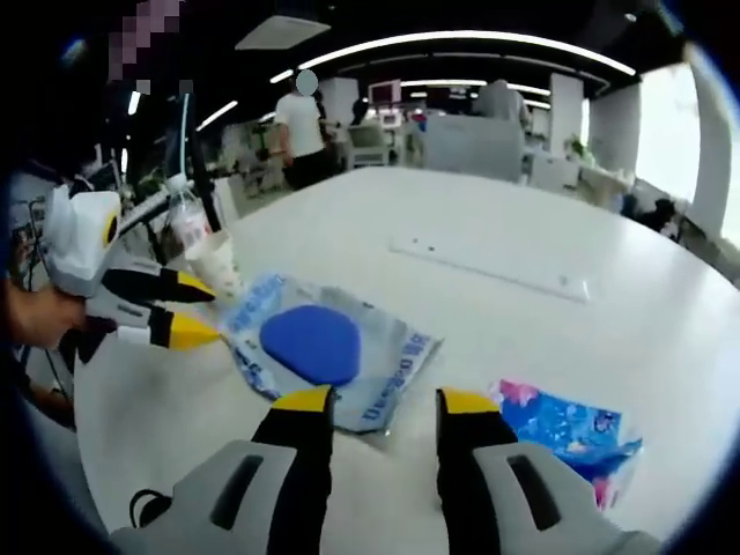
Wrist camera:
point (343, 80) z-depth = 402 centimetres
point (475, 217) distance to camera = 44 centimetres
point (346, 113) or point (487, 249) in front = point (487, 249)
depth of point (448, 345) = 21 centimetres
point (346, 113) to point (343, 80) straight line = 86 centimetres
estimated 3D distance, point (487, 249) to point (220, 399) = 38 centimetres
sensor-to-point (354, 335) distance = 21 centimetres
